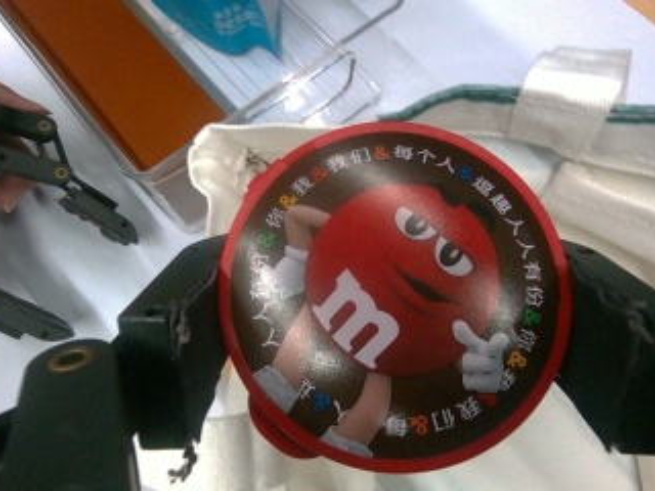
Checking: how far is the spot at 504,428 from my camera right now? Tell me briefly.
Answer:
Seen from the camera, the spot at 504,428 lies at a depth of 7.8 cm.
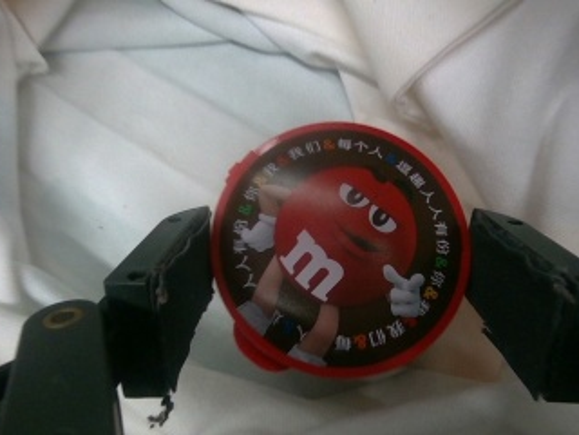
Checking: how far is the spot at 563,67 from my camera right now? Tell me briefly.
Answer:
Seen from the camera, the spot at 563,67 lies at a depth of 10.9 cm.
